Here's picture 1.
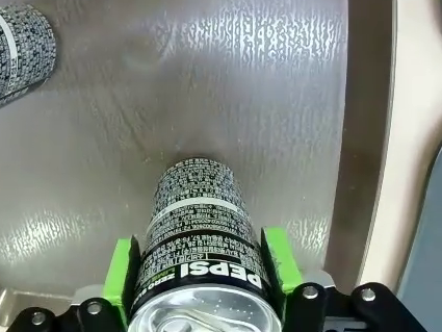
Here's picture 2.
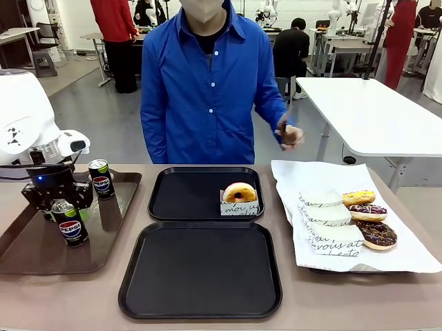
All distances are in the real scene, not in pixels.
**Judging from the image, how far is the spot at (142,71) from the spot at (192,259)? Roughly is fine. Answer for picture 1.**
approx. 4 inches

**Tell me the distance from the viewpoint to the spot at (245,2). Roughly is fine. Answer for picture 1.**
approx. 7 inches

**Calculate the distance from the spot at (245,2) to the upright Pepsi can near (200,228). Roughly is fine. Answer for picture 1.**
approx. 5 inches

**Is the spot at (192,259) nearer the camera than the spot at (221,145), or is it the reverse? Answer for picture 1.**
the spot at (192,259)

